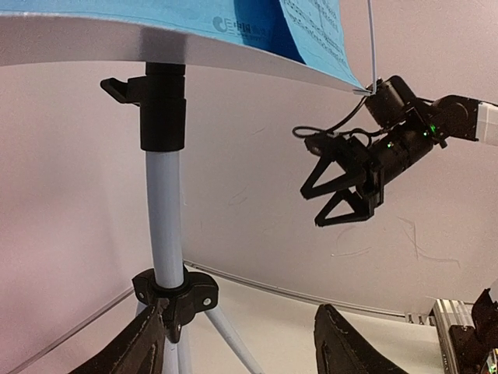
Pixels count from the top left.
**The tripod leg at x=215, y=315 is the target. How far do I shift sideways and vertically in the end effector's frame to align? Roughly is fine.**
Left: 2 cm, then down: 9 cm.

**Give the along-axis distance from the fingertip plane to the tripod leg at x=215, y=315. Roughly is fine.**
~6 cm.

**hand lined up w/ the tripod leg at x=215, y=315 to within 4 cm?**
No.

